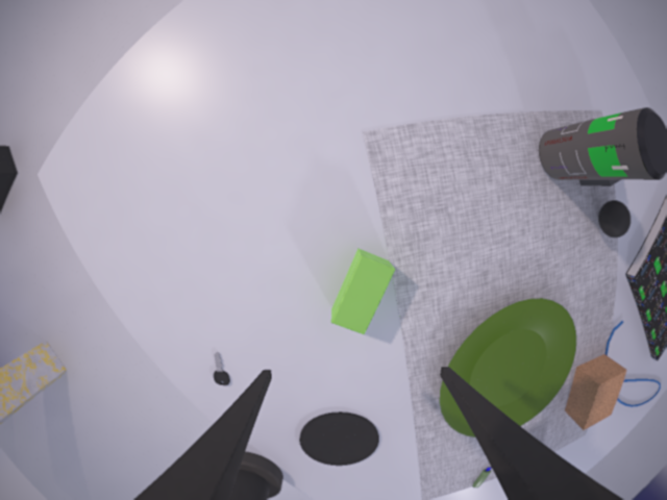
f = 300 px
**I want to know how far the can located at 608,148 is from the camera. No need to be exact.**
15 cm

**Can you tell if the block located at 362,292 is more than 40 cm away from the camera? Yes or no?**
no

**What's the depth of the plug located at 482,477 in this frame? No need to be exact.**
31 cm

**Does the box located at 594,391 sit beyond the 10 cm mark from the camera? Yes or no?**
yes

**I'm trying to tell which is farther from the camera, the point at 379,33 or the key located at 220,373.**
the key located at 220,373

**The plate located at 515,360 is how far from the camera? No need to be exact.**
28 cm

